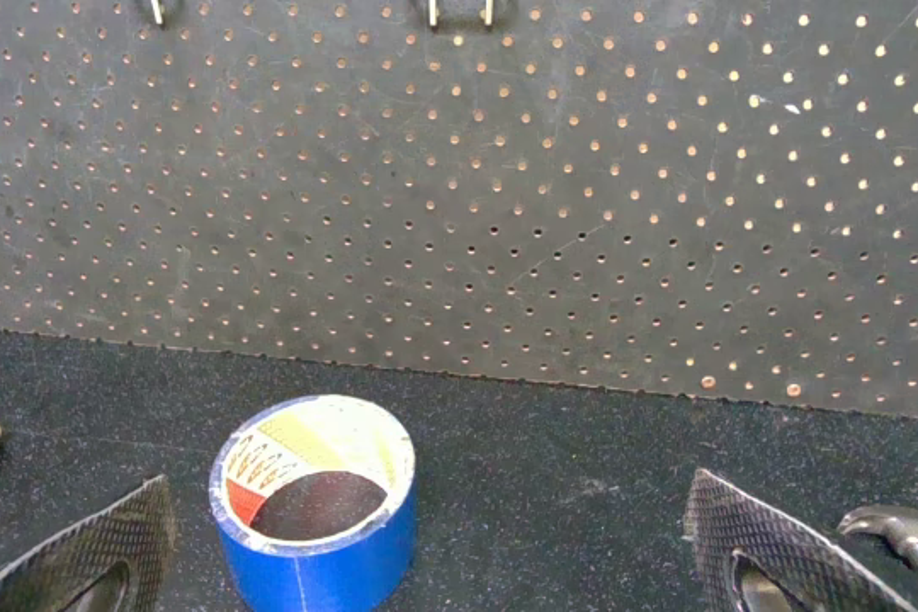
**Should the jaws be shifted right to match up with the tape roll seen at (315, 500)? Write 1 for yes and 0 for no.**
0

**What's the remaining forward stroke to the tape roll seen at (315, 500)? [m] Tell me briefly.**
Roughly 0.131 metres.

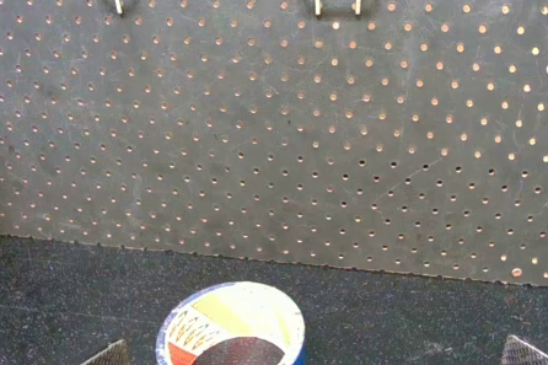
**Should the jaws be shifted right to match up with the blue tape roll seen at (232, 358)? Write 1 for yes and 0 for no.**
0

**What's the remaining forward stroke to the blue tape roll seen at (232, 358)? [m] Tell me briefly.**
Roughly 0.131 metres.

